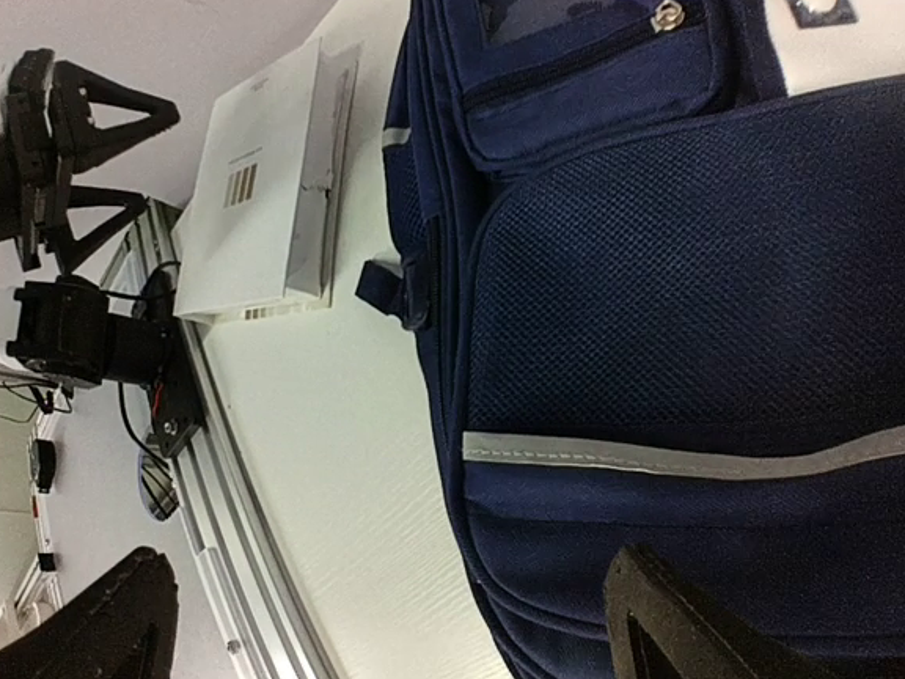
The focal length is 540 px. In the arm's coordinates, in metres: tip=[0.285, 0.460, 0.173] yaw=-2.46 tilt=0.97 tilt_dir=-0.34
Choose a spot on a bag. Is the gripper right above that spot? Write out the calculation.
Bag: pixel (649, 200)
Going straight down, the gripper lands at: (562, 534)
Error right in the image ≈ 0.042 m
Error up in the image ≈ 0.102 m
Image right, in the arm's axes = (cos(yaw), sin(yaw)) = (cos(-2.46), sin(-2.46)) = (-0.777, -0.630)
Image up, in the arm's axes = (-sin(yaw), cos(yaw)) = (0.630, -0.777)
Move = error right × image right + error up × image up = 0.042 × (-0.777, -0.630) + 0.102 × (0.630, -0.777) = (0.032, -0.106) m
New position = tip + move = (0.285, 0.460) + (0.032, -0.106) = (0.317, 0.354) m
Length of the move = √(0.032² + (-0.106)²) = 0.111 m
Lined up (within 0.02 m)? 0.111 ≥ 0.02, so no
